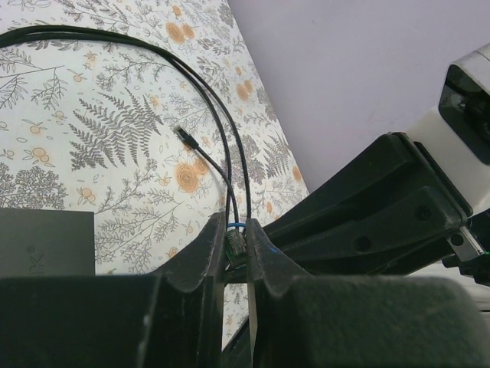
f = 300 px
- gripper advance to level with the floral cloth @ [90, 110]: 21.4 centimeters
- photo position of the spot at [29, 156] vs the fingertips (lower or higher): higher
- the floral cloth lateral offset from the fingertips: left 17.7 centimeters
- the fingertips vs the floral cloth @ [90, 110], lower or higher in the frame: lower
